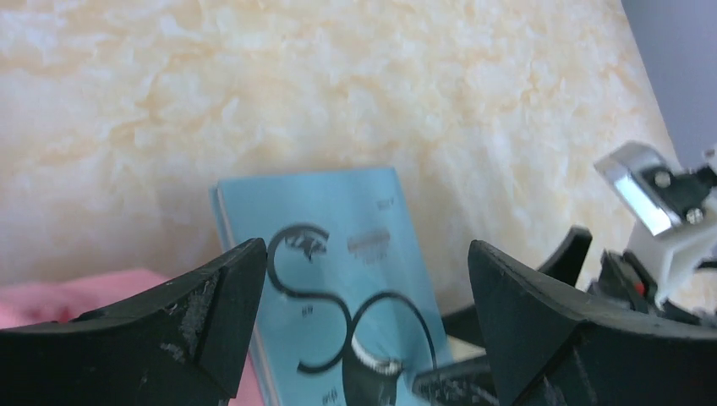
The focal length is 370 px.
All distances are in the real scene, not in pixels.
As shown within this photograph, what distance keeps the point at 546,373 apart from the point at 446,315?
20.4cm

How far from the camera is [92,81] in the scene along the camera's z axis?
0.22m

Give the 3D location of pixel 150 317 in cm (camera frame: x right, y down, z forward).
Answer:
(-4.3, 2.3, 7.2)

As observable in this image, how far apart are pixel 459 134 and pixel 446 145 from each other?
1.9 centimetres

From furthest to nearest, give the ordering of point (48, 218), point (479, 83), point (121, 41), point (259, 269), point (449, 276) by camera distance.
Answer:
point (479, 83), point (449, 276), point (121, 41), point (48, 218), point (259, 269)

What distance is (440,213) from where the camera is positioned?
0.30 metres

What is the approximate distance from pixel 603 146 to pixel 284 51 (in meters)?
0.36

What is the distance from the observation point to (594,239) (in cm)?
36.9

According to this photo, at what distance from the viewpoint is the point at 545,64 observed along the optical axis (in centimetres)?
39.3

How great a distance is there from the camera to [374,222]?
9.29 inches

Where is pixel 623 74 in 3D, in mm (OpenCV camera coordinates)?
(325, -161, 453)

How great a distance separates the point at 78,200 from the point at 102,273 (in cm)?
4.3

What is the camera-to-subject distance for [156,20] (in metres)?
0.24

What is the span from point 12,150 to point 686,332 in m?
0.28

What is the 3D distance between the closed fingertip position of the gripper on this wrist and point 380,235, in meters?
0.09

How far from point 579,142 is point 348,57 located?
0.879ft

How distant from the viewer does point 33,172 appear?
0.644ft

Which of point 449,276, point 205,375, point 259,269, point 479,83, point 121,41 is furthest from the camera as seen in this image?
point 479,83

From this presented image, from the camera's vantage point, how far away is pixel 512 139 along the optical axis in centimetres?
35.0

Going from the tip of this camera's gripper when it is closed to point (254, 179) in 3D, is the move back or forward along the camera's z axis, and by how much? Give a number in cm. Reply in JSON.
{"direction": "forward", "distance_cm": 3.4}

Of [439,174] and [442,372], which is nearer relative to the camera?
[442,372]

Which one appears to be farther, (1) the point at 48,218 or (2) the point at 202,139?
(2) the point at 202,139

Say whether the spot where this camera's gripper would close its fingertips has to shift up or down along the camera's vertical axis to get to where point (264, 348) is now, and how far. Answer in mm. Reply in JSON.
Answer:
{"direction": "down", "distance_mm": 46}

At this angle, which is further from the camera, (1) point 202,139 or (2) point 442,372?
(1) point 202,139

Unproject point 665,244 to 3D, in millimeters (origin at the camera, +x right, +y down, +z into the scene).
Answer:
(137, 19, 164)

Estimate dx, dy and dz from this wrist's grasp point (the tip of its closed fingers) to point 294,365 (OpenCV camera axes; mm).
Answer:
(-33, 57, 21)

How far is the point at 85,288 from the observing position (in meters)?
0.17
